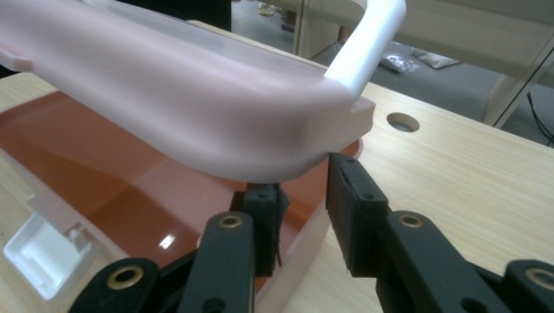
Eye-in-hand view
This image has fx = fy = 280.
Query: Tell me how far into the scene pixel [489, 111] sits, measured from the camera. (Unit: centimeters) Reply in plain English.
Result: Depth: 155.5 centimeters.
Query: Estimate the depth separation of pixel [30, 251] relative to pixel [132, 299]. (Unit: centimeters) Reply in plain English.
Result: It's 9.7 centimeters farther away.
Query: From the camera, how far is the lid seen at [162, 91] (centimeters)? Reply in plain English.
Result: Its depth is about 8.7 centimeters.
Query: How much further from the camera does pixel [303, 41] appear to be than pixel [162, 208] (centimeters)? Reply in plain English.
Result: Around 145.6 centimeters deeper.
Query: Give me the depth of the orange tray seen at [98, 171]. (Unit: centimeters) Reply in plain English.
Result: The depth is 27.5 centimeters.
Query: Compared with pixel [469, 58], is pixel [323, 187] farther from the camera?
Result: No.
